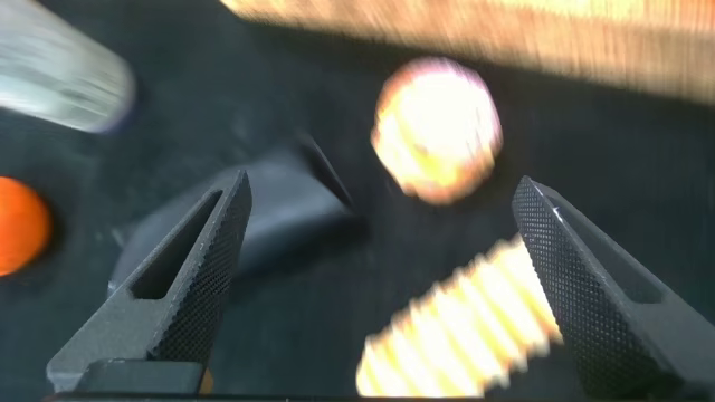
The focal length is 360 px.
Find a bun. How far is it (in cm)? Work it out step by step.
Position in the image: (435, 127)
Edge pixels: (387, 169), (487, 90)
Size in pixels = √((487 - 387)² + (169 - 90)²) = 127 px
Physical size ≈ 7.1 cm
Distance from the camera = focal length × physical size / size in pixels = 360 × 7.1 / 127 = 20.1 cm
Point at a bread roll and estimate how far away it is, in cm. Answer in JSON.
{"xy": [469, 328], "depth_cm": 20.4}
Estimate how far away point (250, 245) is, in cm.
22.8
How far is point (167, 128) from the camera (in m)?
0.271
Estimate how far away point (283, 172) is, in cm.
23.3
